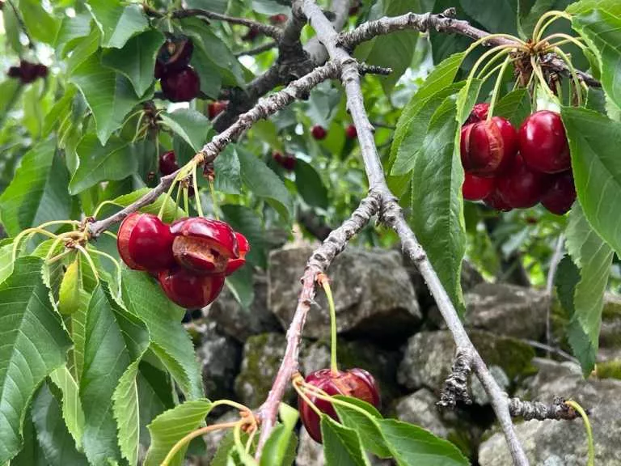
Let me know the length of the cherry stem near (332, 322). Give it in centimeters.
Best guess, 3.6cm.
From the camera's point of view, which is nearer: the cluster of cherries near (183, 254) or the cherry stem near (332, 322)?
Should be the cherry stem.
What length does the cluster of cherries near (183, 254) have, in centimeters?
My estimate is 5.4cm.
how long is the thing, the cherry near (335, 387)
Give it in centimeters.
I make the cherry near (335, 387) about 3.1cm.
